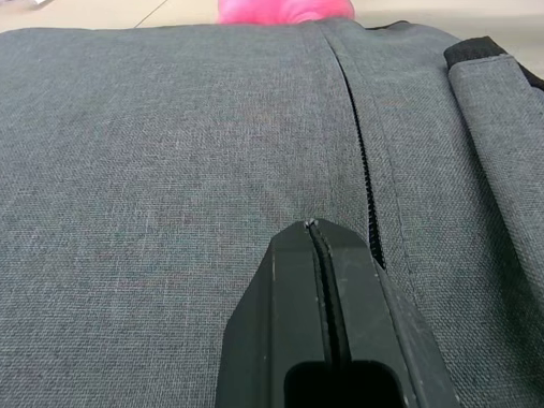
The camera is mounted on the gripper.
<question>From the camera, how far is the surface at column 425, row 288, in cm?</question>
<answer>9.1</answer>
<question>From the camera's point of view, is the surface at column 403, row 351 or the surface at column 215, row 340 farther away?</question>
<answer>surface at column 215, row 340</answer>
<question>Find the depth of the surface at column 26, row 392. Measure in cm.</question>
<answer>8.5</answer>
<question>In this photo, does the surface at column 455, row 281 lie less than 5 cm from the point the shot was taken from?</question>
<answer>Nope.</answer>
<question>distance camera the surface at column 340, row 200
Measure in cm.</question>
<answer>11.0</answer>
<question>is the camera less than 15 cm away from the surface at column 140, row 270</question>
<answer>Yep.</answer>
